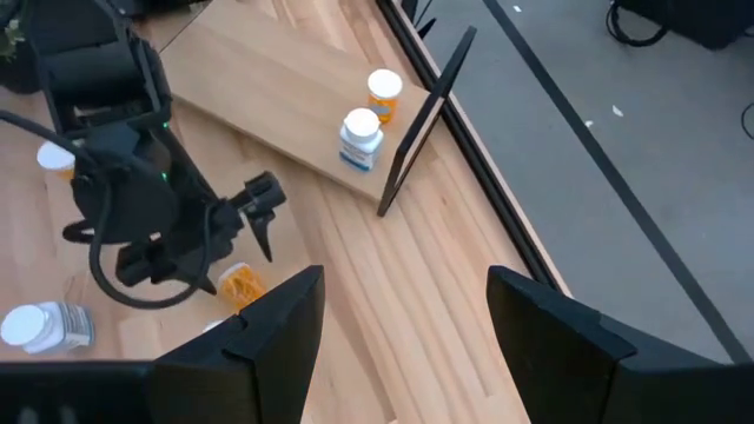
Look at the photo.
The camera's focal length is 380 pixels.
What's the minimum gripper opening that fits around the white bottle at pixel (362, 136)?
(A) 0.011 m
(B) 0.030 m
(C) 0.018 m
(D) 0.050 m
D
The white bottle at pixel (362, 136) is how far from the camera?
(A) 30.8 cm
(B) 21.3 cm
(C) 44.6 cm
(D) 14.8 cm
C
